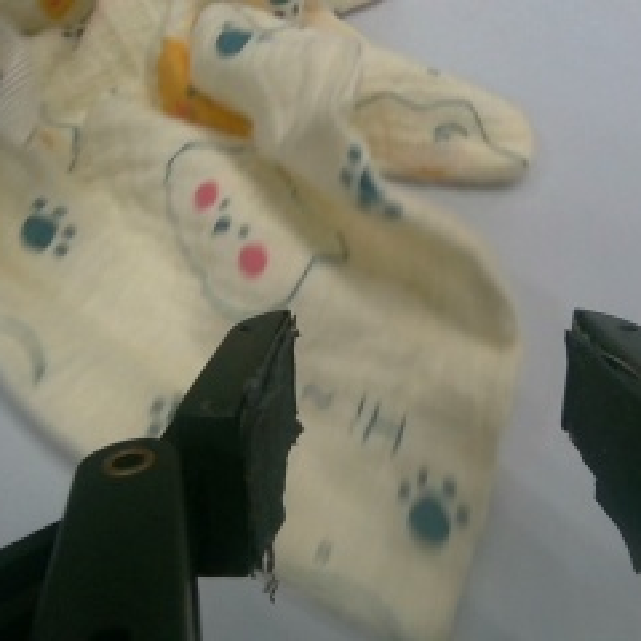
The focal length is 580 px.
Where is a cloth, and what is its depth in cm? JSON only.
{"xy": [121, 225], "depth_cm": 18.0}
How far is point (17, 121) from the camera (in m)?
0.195
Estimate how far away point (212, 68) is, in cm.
19.2
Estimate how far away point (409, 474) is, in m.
0.129
